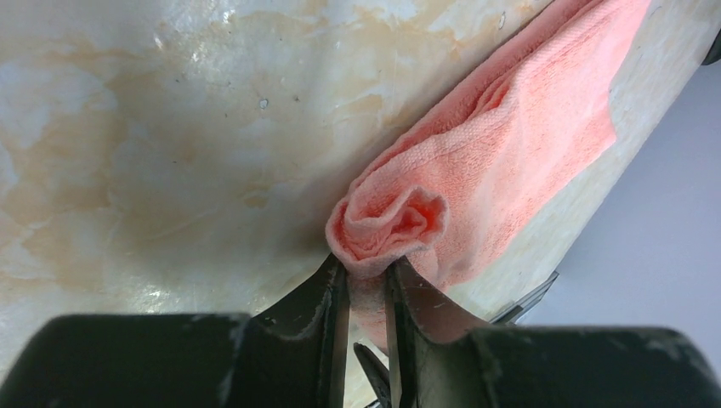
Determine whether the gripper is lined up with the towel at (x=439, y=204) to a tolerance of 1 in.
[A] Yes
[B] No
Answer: B
